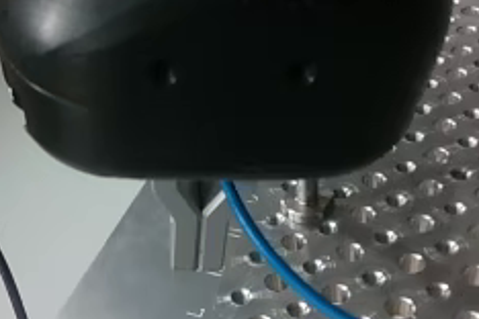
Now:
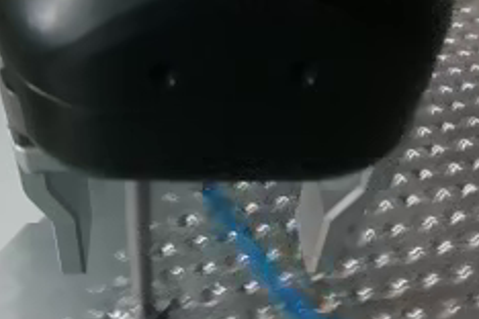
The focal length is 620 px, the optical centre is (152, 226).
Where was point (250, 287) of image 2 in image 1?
[407, 163]
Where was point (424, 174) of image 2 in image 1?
out of view
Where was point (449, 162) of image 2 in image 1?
out of view
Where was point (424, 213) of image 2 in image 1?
out of view
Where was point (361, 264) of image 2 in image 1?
out of view
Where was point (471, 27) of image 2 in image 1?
out of view
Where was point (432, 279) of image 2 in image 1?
out of view
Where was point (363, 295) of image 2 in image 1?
out of view
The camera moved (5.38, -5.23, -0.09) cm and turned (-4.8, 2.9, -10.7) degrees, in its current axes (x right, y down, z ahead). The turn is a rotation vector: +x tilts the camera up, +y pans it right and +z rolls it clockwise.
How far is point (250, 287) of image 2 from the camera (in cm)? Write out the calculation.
In image 1: (407, 163)
Lens distortion: small
Without the rotation = (407, 163) rotated by (4.8, -2.9, 10.7) degrees = (385, 157)
Parallax in x = 385 − 250 = 135 px
Pixels from centre = 385 − 152 = 233 px
Depth = (focal length × move right − pixels from centre × move ahead) / parallax = (620 × 5.38 − 233 × (-0.09)) / 135 = (3335.6 − (-20.97)) / 135 = 3356.57 / 135 = 24.9 cm
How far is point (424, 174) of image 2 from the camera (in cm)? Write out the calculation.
In image 1: out of view, so can't triangulate
Depth ≈ 29.6 cm
